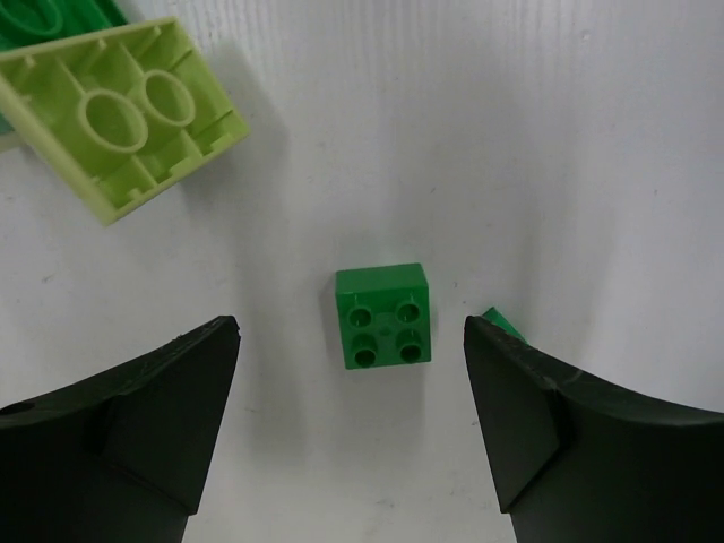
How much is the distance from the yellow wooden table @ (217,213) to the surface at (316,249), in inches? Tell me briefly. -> I don't see any yellow wooden table in this image.
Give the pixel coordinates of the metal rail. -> I don't see a metal rail.
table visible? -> Yes
